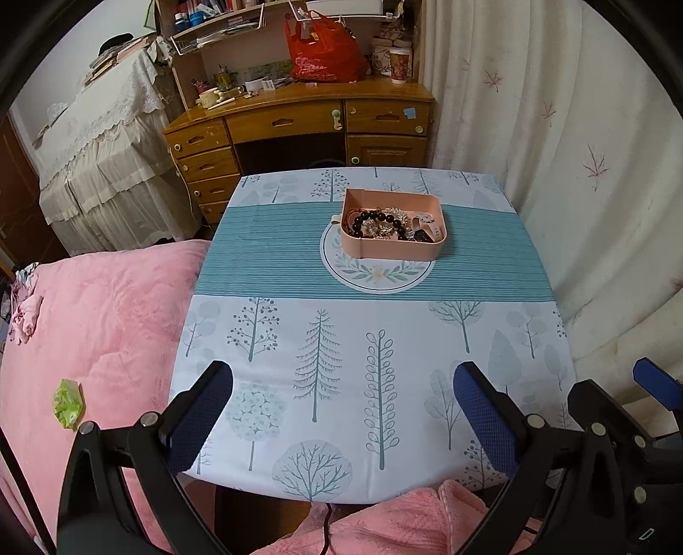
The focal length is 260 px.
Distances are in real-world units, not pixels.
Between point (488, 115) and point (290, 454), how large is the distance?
0.84 m

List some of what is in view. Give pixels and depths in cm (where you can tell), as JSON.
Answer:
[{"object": "pale watch strap", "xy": [429, 224]}, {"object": "pink blanket", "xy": [94, 325]}, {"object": "black bead bracelet", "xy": [380, 217]}, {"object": "cream curtain", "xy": [576, 179]}, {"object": "green wrapper", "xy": [66, 404]}, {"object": "wooden desk", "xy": [299, 124], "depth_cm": 89.0}]

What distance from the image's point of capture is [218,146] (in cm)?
95.2

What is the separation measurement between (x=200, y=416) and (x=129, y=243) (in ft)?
5.82

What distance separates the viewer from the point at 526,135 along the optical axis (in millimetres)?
381

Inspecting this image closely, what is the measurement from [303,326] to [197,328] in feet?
0.60

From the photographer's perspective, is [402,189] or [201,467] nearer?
[201,467]

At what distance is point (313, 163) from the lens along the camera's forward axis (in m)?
1.37

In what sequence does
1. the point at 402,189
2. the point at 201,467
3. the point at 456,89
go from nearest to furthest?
the point at 201,467
the point at 402,189
the point at 456,89

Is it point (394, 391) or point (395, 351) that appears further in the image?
point (395, 351)

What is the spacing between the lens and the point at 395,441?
28.5 centimetres

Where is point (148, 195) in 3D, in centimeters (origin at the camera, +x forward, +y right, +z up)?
(102.5, -98.6, 48.5)

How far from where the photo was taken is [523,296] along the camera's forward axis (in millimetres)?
377

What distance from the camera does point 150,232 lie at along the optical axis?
1.24m

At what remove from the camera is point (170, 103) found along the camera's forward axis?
34.78 inches

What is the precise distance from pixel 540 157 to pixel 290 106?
86.8 cm

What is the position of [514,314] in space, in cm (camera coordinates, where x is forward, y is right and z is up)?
(36.2, 28.5, -4.1)

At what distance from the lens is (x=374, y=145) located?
3.157 ft
